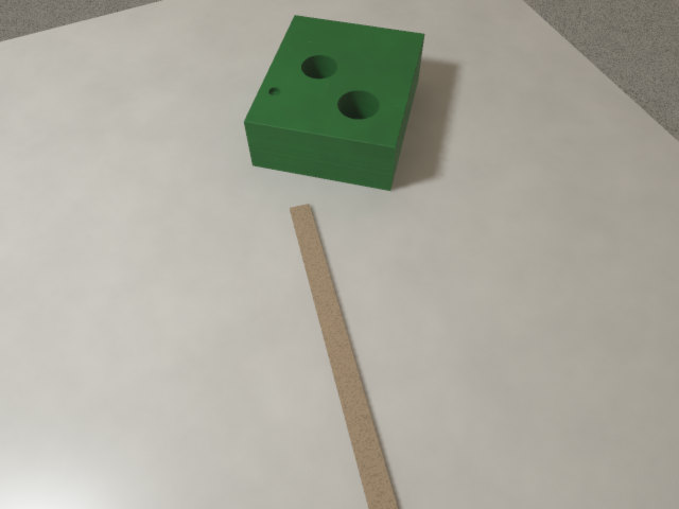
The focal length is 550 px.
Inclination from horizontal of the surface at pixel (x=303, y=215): 0°
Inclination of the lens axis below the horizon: 57°
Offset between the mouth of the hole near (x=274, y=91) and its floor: 0.4 centimeters
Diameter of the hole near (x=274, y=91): 1.0 centimeters
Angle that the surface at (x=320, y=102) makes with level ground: 0°
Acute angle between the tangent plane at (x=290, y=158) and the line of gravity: 0°
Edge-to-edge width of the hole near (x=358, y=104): 3.3 centimeters
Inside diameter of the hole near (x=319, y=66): 3.0 centimeters
